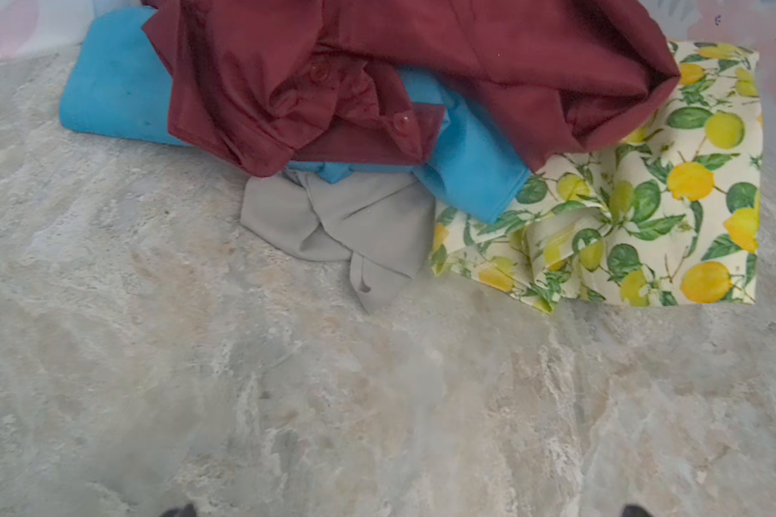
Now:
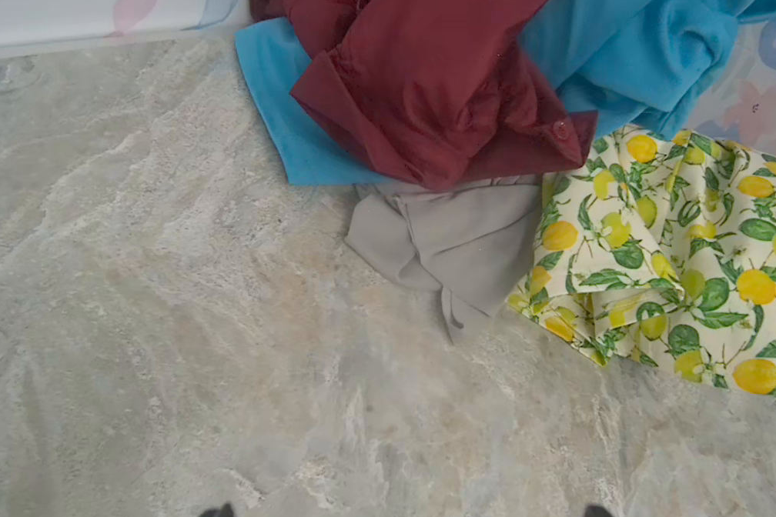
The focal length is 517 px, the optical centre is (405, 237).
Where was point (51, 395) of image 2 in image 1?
out of view
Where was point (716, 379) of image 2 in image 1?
[664, 297]
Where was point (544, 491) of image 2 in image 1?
[481, 461]
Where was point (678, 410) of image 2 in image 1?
[647, 350]
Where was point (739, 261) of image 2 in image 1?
[667, 158]
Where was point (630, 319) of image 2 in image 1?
[567, 252]
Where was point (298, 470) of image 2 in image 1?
[176, 473]
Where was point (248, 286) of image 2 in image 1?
[126, 284]
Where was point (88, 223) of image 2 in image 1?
out of view
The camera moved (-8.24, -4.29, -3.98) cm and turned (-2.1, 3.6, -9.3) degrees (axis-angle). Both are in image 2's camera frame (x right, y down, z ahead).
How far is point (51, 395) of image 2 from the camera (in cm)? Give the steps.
Same point in image 1: out of view, so can't triangulate
Depth by eye ≈ 26.6 cm
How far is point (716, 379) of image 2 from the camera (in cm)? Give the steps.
Same point in image 1: (664, 297)
Lens distortion: small, but non-square pixels can throw off triangulation
Depth by eye ≈ 33.6 cm
